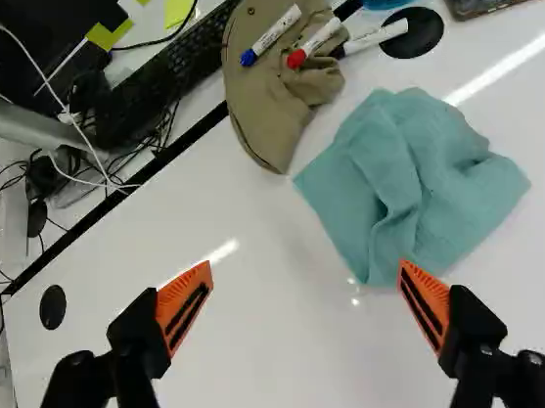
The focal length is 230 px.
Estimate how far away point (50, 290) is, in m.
0.483
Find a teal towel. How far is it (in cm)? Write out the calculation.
Pixel: (414, 181)
Edges: (339, 254), (469, 124)
Size in the image = √((469 - 339)² + (254 - 124)²) = 184 px
True size ≈ 21.4 cm
Depth = focal length · true size / size in the image = 230 · 21.4 / 184 = 26.8 cm
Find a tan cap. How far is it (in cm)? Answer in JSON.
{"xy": [268, 97], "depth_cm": 37.1}
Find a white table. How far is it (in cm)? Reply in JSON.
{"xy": [282, 371], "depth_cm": 31.4}
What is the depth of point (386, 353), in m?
0.281
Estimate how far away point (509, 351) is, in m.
0.245
